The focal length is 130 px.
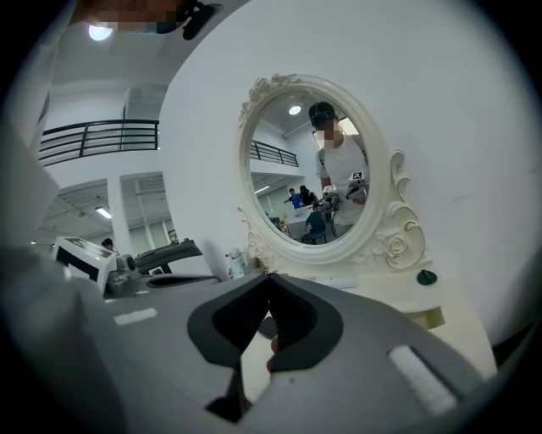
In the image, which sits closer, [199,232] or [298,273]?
[298,273]

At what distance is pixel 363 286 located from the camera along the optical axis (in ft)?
0.931

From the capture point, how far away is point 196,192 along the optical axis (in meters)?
0.861

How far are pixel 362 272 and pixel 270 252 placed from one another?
353 millimetres

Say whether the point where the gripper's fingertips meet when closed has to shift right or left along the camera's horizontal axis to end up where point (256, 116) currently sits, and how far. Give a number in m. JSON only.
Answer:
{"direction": "left", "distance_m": 0.056}

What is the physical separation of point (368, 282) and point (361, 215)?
194mm

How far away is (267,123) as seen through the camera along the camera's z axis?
0.454 meters

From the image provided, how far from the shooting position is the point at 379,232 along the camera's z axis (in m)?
0.280

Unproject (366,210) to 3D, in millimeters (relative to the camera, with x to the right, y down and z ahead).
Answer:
(248, -8, 291)

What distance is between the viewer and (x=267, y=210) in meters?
0.548

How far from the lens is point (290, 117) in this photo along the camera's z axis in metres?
0.396

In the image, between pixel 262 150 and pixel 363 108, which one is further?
pixel 262 150

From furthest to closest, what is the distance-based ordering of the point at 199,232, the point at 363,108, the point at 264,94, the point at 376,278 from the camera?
the point at 199,232, the point at 264,94, the point at 376,278, the point at 363,108

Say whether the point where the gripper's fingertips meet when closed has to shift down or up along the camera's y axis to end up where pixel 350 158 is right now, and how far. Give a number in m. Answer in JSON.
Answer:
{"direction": "up", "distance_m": 0.211}

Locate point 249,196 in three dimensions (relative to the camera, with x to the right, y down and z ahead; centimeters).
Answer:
(-9.8, -7.7, 56.1)

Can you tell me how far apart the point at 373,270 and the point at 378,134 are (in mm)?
372

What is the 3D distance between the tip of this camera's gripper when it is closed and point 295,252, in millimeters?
370

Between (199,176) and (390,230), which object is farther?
(199,176)

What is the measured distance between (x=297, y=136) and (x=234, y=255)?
59.7cm

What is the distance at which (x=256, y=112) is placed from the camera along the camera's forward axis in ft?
1.427

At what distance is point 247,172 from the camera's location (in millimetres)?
552

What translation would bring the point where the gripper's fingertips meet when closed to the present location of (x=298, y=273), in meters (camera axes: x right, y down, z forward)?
(0.112, 0.181, 0.362)

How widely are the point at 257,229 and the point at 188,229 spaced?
39.72 inches

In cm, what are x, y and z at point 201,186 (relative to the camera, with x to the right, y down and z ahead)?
(-47.8, -18.1, 79.7)

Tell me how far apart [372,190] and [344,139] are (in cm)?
17.0

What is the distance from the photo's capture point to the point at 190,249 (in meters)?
0.755

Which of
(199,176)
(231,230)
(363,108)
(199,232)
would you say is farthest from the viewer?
(199,232)
